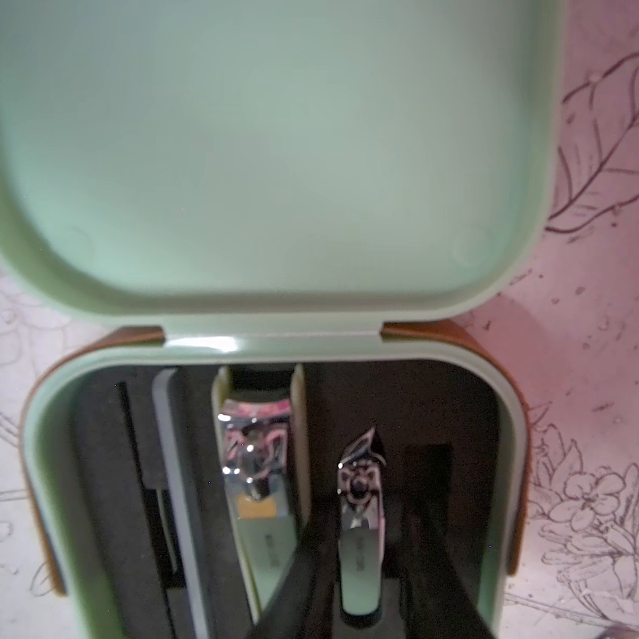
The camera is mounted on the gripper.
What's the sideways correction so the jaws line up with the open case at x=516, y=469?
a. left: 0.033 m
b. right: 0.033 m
b

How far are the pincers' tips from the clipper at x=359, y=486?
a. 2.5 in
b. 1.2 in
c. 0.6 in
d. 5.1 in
c

